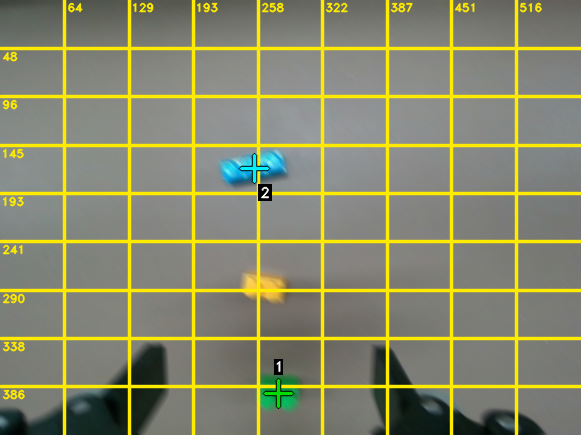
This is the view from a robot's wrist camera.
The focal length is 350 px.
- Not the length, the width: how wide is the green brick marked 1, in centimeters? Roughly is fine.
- about 6 cm
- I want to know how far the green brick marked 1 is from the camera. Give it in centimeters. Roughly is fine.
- about 55 cm
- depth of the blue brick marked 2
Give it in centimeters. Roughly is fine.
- about 53 cm
